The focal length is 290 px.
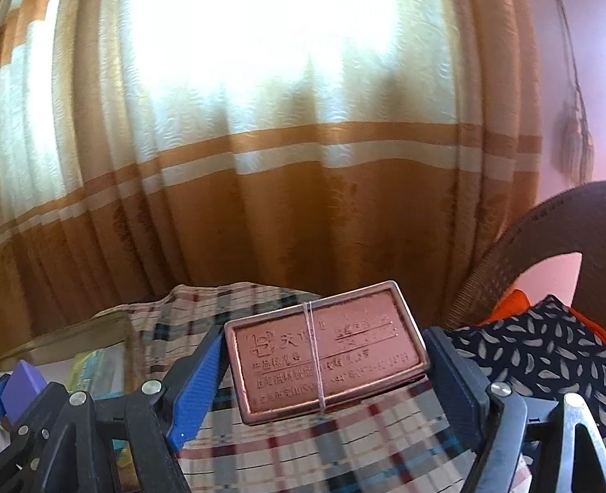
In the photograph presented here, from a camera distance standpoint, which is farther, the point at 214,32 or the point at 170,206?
the point at 170,206

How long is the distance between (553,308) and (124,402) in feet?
1.63

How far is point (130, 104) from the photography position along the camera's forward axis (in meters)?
0.43

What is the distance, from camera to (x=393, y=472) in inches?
5.37

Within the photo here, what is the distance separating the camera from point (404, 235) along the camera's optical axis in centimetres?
48.5

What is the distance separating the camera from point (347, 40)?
33.3 cm

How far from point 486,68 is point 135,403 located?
456mm

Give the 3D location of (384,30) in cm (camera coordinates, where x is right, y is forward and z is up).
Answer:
(12.8, 36.3, 36.5)

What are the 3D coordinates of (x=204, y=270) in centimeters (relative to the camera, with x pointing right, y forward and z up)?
(-19.9, 54.7, -4.7)

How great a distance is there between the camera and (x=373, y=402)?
0.19 meters

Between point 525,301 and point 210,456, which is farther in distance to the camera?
point 525,301

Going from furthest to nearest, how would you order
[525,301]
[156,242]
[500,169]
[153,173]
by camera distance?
1. [156,242]
2. [153,173]
3. [525,301]
4. [500,169]

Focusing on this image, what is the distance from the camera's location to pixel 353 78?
1.186ft

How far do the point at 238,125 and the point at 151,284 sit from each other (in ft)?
1.47

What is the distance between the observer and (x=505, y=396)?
2.29 inches

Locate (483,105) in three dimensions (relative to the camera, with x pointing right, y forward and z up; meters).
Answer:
(0.239, 0.292, 0.194)

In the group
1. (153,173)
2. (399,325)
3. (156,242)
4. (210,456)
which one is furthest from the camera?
(156,242)

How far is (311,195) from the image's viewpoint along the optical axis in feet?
1.57

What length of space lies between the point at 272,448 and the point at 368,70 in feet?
1.63

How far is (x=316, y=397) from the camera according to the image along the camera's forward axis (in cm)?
8.7

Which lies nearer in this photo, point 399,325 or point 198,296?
point 399,325

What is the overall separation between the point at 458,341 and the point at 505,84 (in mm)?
350

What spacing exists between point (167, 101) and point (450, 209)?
1.642ft
